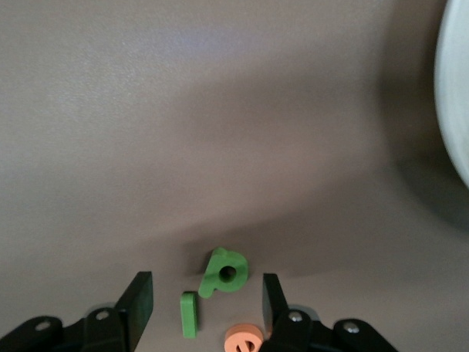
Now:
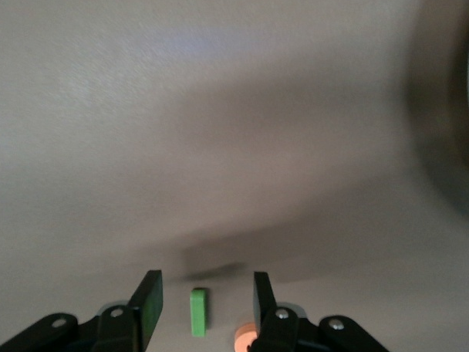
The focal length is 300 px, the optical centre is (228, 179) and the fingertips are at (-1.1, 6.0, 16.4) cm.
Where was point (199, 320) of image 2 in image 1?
[189, 321]
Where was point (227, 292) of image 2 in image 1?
[218, 294]
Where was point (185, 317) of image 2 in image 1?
[176, 318]
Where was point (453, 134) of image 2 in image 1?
[422, 134]
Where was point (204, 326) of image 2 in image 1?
[194, 327]
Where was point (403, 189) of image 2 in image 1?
[379, 186]
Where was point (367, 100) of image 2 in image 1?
[347, 99]
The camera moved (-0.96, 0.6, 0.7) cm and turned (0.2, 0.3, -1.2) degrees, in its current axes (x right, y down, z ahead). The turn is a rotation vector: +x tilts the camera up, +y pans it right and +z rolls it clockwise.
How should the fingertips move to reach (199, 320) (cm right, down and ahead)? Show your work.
In image 1: (189, 321)
Lens distortion: small
Without the rotation = (189, 321) rotated by (-0.2, -0.3, 1.2) degrees = (184, 322)
Disparity in x = 184 - 199 = -15 px
Pixels from centre = 184 - 228 = -44 px
Depth = (focal length * move right - pixels from centre * move ahead) / disparity = (300 * (-0.96) - (-44) * 0.7) / (-15) = (-288 - (-30.8)) / (-15) = -257.2 / (-15) = 17.1 cm
Right of the camera = (x - centre x) * depth / focal length = (199 - 228) * 17.1 / 300 = -1.7 cm
Down from the camera = (y - centre y) * depth / focal length = (320 - 179) * 17.1 / 300 = 8.0 cm
Offset = (right, down, depth) - fingertips = (-1.7, 8.0, 17.1) - (-1.1, 6.0, 16.4) = (-0.6, 2.0, 0.7) cm
Would closing now pinch that exact spot? no
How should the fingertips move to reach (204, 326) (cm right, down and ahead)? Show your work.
In image 1: (194, 327)
Lens distortion: small
Without the rotation = (194, 327) rotated by (-0.2, -0.3, 1.2) degrees = (189, 328)
Disparity in x = 189 - 204 = -15 px
Pixels from centre = 189 - 228 = -39 px
Depth = (focal length * move right - pixels from centre * move ahead) / disparity = (300 * (-0.96) - (-39) * 0.7) / (-15) = (-288 - (-27.3)) / (-15) = -260.7 / (-15) = 17.4 cm
Right of the camera = (x - centre x) * depth / focal length = (204 - 228) * 17.4 / 300 = -1.4 cm
Down from the camera = (y - centre y) * depth / focal length = (326 - 179) * 17.4 / 300 = 8.5 cm
Offset = (right, down, depth) - fingertips = (-1.4, 8.5, 17.4) - (-1.1, 6.0, 16.4) = (-0.3, 2.5, 1.0) cm
Would closing now pinch that exact spot? no
